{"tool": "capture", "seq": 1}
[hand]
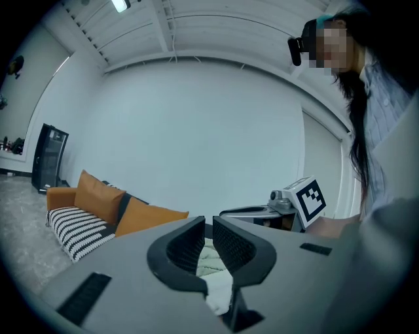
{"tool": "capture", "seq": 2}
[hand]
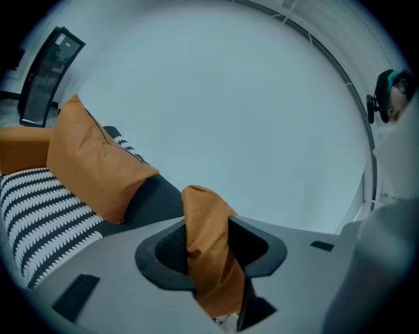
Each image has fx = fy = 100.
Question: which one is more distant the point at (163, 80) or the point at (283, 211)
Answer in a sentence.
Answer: Of the point at (163, 80) and the point at (283, 211), the one farther from the camera is the point at (283, 211).

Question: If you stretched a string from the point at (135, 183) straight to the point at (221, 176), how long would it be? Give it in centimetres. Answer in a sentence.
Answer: A string stretched from the point at (135, 183) to the point at (221, 176) would measure 37.2 cm.

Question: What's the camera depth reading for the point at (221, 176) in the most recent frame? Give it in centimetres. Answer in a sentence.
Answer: The point at (221, 176) in the most recent frame is at a depth of 48.6 cm.

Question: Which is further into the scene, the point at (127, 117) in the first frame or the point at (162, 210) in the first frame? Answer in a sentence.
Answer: Depth comparison of the point at (127, 117) in the first frame and the point at (162, 210) in the first frame: the farther is the point at (127, 117) in the first frame.

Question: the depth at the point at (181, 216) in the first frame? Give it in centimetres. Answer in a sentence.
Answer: The point at (181, 216) in the first frame lies at roughly 69.3 cm from the camera.

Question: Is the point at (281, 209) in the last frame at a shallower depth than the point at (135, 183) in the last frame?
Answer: nope

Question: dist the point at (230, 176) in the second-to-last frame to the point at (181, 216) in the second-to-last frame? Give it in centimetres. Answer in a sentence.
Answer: The point at (230, 176) in the second-to-last frame and the point at (181, 216) in the second-to-last frame are 52.6 cm apart.

